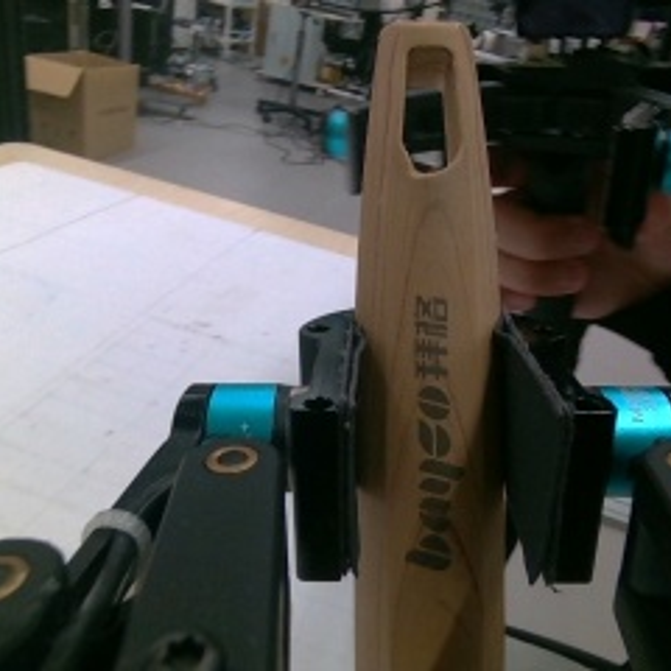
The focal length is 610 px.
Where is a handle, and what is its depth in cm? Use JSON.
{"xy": [431, 280], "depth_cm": 8.7}
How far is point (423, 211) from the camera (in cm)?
8.7
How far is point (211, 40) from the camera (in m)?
4.19
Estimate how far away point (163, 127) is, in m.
3.15
